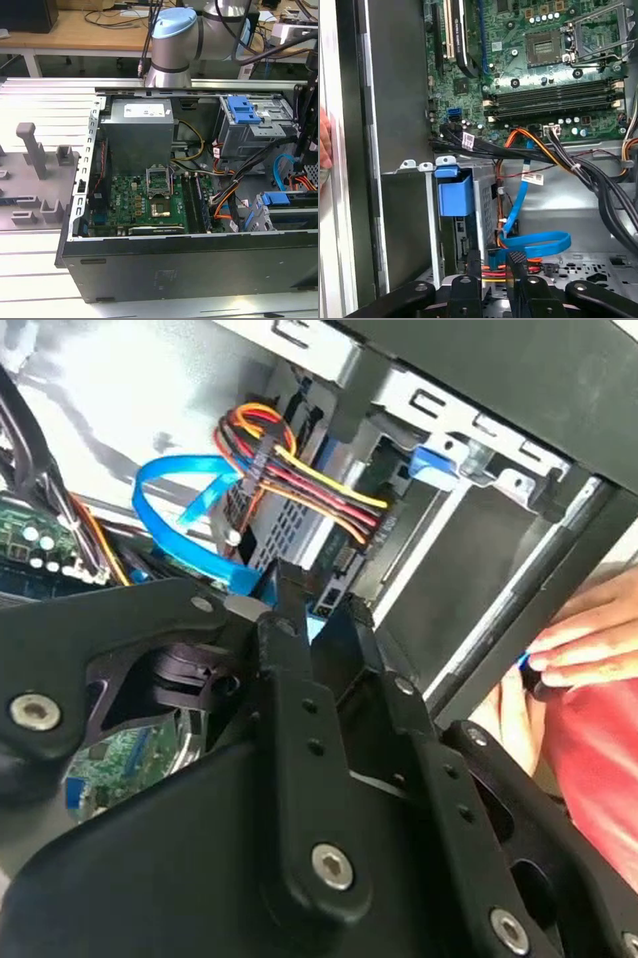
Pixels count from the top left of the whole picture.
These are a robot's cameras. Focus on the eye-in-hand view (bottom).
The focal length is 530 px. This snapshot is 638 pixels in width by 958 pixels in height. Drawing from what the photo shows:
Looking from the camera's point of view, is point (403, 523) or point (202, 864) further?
point (403, 523)

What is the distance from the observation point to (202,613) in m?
0.11

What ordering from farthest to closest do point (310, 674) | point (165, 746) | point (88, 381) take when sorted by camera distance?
point (165, 746) > point (88, 381) > point (310, 674)

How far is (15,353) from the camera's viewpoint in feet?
0.67

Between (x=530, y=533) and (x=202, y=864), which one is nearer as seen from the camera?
(x=202, y=864)

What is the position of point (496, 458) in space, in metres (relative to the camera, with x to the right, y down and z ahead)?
(0.064, -0.065, 0.195)

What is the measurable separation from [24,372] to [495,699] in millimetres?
431

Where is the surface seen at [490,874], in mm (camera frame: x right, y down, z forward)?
(24, 33, 75)

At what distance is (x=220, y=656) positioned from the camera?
110 mm

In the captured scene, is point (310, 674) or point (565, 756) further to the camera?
point (565, 756)

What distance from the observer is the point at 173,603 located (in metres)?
0.10

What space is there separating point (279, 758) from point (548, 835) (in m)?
0.06

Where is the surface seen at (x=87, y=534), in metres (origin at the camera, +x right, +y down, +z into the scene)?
(-0.112, -0.051, 0.247)

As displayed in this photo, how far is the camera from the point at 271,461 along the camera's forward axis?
17.6 centimetres

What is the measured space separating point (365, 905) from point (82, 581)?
0.976 ft

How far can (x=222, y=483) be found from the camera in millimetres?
255

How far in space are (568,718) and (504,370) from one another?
0.63 m

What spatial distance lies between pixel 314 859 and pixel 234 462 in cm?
15.1

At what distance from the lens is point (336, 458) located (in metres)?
0.20

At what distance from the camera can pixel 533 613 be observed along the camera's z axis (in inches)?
8.77

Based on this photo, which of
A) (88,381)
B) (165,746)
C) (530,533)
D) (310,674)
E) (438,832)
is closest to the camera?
(438,832)

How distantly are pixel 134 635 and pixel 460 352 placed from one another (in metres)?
0.12

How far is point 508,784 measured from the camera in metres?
0.11
